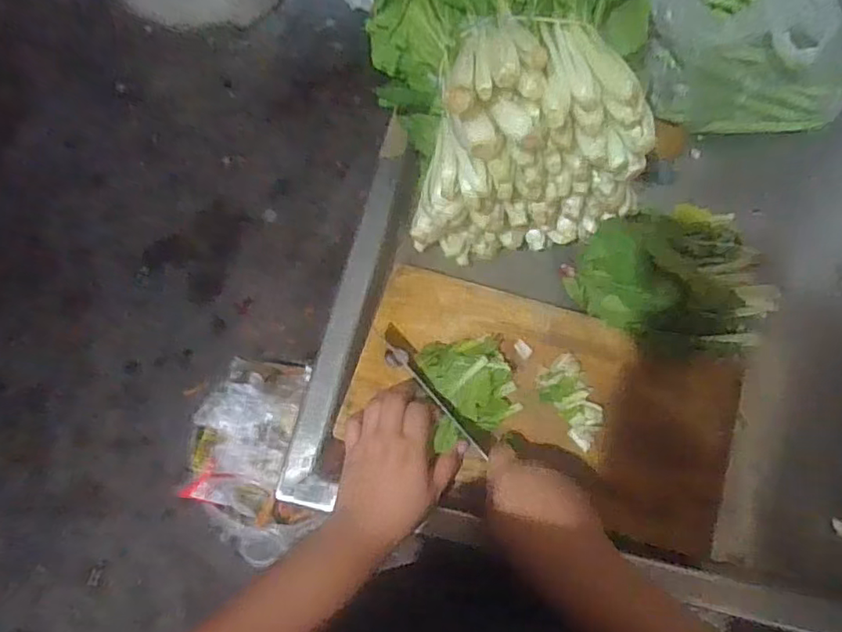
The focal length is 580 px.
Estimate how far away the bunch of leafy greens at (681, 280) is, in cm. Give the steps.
Edges: (563, 286), (773, 287)
True span ~ 19.4 cm
Span in the image = sqrt((773 - 563)**2 + (287 - 286)**2) = 210 px
Depth = focal length * true span / span in the image = 580 * 19.4 / 210 = 53.6 cm
